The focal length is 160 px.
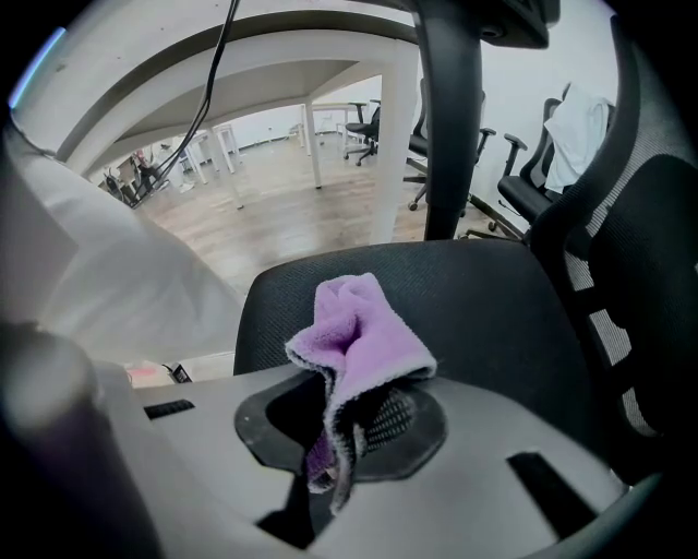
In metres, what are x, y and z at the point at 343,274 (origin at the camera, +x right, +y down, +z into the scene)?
(-0.005, -0.003, 0.150)

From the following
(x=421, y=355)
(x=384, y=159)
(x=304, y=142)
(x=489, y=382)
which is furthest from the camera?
(x=304, y=142)

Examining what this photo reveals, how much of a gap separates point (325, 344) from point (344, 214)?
3.524 feet

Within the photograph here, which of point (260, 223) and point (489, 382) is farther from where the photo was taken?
point (260, 223)

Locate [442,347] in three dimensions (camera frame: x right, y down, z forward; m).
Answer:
(0.074, 0.055, 0.115)

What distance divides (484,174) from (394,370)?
166.9 cm

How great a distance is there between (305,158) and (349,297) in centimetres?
257.1

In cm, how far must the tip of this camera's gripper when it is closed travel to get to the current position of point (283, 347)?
4.6

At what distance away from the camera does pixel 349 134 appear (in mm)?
2847

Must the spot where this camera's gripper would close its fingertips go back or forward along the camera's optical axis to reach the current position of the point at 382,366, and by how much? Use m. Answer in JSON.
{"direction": "back", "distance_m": 0.032}

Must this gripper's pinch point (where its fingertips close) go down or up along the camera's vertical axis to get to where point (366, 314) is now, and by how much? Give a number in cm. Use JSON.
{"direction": "up", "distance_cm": 3.0}

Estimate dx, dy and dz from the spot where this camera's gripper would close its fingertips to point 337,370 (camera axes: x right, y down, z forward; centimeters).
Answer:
(0.1, -0.4, -2.5)

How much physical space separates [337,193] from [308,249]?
665mm

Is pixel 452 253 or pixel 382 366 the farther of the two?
pixel 452 253

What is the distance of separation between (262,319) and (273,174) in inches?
84.50

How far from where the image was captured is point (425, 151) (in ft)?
2.630

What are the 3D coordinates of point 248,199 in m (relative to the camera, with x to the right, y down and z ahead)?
(-0.916, -0.721, 1.300)

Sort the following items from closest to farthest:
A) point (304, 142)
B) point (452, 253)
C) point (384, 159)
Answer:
1. point (452, 253)
2. point (384, 159)
3. point (304, 142)

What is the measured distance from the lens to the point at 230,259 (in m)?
0.844

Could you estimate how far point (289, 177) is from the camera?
154.4 cm

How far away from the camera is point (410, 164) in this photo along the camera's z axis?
1.796 metres

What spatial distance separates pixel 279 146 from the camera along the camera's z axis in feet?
9.205

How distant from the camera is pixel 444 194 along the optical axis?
0.522ft

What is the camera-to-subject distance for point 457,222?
0.196 m

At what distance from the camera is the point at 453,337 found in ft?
0.388

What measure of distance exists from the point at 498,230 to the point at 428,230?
4.213 ft

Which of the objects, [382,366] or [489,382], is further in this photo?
[489,382]
